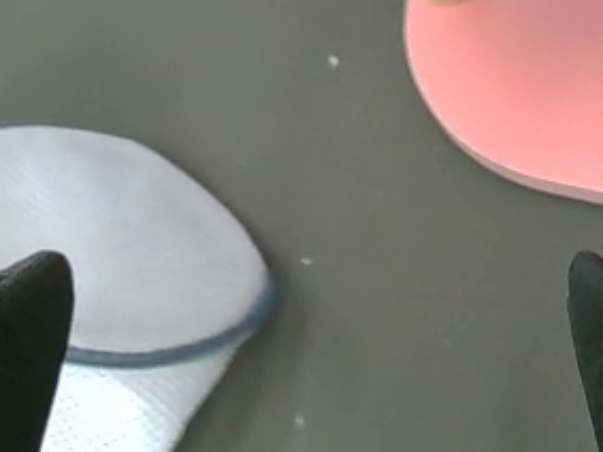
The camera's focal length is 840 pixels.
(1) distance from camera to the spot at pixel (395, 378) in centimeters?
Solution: 35.6
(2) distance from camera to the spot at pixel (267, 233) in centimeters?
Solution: 40.4
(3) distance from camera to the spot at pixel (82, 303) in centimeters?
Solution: 35.3
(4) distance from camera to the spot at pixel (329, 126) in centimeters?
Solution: 41.1
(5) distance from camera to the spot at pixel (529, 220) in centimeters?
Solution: 35.5
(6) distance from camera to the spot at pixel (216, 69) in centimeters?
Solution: 45.2
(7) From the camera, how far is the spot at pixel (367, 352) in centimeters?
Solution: 36.5
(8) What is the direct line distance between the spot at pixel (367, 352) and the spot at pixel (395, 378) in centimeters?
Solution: 1.7
